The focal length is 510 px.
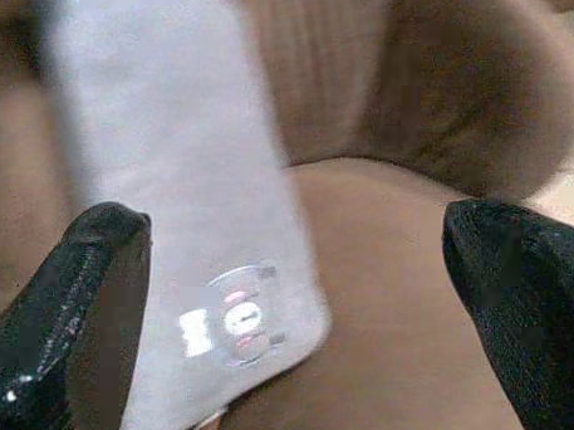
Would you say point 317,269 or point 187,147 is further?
point 317,269

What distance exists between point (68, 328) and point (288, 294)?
42.0 cm

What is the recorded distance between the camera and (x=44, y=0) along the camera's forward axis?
0.394 metres

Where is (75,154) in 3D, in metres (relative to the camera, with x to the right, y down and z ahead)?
(-0.169, -0.049, 0.398)

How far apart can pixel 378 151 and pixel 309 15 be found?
25.6 cm

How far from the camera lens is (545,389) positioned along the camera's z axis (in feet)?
0.248

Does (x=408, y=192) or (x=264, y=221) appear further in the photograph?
(x=408, y=192)

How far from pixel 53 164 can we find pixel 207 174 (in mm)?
125

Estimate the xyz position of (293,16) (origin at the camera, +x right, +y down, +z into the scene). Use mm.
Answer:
(8, -255, 646)

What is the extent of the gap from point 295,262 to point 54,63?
0.894 ft

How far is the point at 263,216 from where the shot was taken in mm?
466

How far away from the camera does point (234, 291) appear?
1.440ft

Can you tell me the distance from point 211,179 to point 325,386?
0.727ft

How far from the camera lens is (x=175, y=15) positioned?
0.433m

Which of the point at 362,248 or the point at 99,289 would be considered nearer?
the point at 99,289

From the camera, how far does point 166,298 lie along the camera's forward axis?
15.80 inches

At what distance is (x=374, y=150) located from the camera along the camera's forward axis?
0.819 metres

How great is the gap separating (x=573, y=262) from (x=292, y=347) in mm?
422

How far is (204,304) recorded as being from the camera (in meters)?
0.422

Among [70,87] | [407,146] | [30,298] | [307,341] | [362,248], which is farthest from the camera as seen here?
[407,146]

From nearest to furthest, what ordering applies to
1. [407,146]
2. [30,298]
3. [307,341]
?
[30,298], [307,341], [407,146]

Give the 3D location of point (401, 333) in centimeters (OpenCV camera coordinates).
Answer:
(11.6, 12.1, 53.9)

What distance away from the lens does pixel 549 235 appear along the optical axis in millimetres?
77
